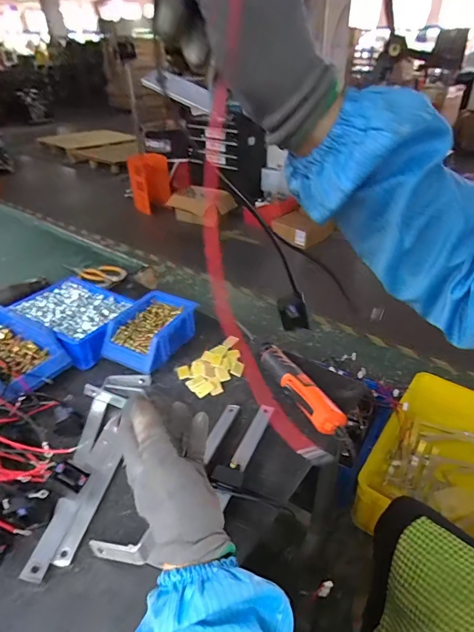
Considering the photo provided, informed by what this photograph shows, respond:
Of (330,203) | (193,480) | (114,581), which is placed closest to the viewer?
(330,203)

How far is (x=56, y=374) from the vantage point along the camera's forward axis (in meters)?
0.654

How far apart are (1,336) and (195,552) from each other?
590 millimetres

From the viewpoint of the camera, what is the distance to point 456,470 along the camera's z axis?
50.35 inches

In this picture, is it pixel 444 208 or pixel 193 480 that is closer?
pixel 444 208

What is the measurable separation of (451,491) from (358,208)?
1.306 meters

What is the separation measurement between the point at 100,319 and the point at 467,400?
4.287 feet

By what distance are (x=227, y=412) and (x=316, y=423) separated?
0.138 meters

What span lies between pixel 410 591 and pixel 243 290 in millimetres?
1792

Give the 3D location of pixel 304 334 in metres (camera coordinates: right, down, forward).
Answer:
(0.357, 0.098, 2.007)

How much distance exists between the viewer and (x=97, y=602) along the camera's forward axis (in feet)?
1.277

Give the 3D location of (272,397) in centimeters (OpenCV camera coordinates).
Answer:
(5.8, 13.0, 61.3)

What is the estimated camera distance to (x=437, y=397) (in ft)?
4.588

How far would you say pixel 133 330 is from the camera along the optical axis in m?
0.705

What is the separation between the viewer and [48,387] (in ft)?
2.081

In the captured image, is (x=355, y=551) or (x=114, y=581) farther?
(x=355, y=551)

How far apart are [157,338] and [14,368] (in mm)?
232

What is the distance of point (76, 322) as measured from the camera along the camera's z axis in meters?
0.721

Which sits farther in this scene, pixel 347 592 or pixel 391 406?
pixel 391 406

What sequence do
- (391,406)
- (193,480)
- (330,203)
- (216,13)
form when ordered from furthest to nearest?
(391,406)
(193,480)
(330,203)
(216,13)

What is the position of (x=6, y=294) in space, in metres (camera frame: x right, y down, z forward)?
(-0.467, -0.043, 0.826)

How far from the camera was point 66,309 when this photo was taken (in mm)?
756

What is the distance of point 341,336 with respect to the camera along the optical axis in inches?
78.77
